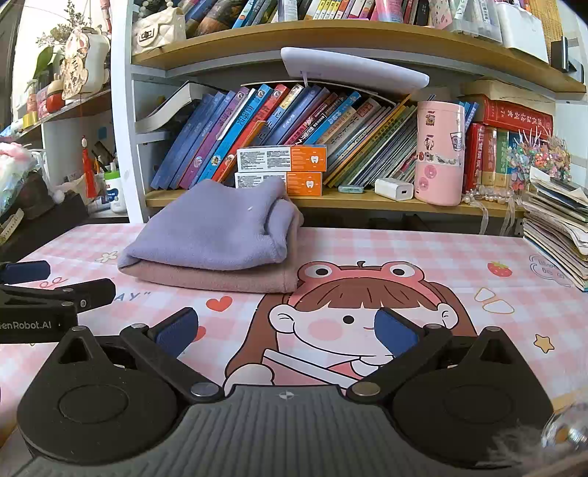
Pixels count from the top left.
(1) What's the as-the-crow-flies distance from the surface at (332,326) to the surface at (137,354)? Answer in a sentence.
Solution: The surface at (332,326) and the surface at (137,354) sit about 17.1cm from each other.
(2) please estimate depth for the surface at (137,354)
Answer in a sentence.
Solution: The distance between the lens and the surface at (137,354) is 6.8cm.
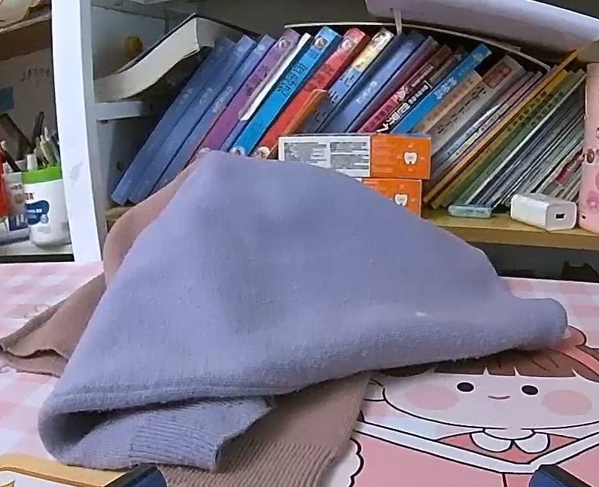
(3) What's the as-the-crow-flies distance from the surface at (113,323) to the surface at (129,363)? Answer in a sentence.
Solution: The surface at (113,323) and the surface at (129,363) sit about 3.6cm from each other.
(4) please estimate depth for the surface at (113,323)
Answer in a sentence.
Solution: The distance between the lens and the surface at (113,323) is 28.0cm.
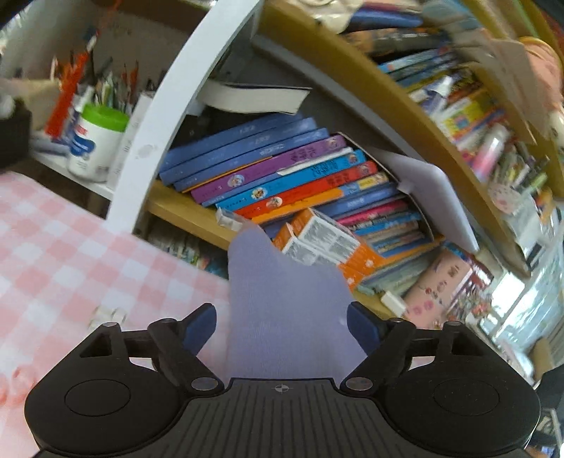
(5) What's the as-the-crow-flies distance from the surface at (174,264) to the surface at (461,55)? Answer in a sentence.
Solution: The surface at (174,264) and the surface at (461,55) sit about 58.6cm from each other.
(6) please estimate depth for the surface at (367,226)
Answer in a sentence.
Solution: The distance between the lens and the surface at (367,226) is 42.4cm.
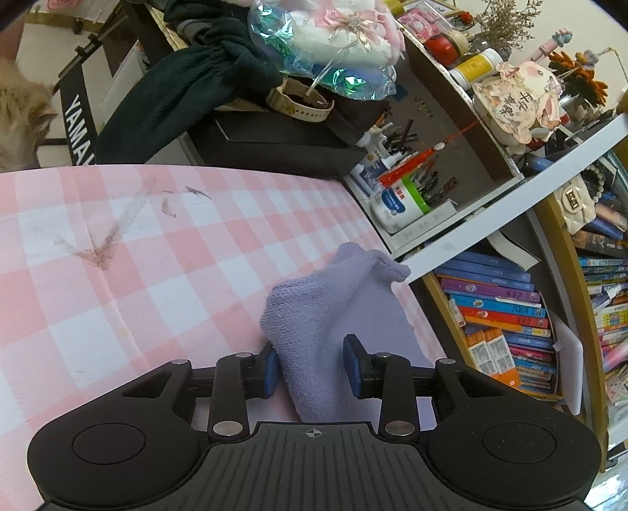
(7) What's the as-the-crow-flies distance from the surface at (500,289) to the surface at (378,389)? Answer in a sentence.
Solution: The surface at (500,289) and the surface at (378,389) sit about 55.8cm from each other.
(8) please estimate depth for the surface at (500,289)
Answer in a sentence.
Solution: The distance between the lens and the surface at (500,289) is 52.0cm.
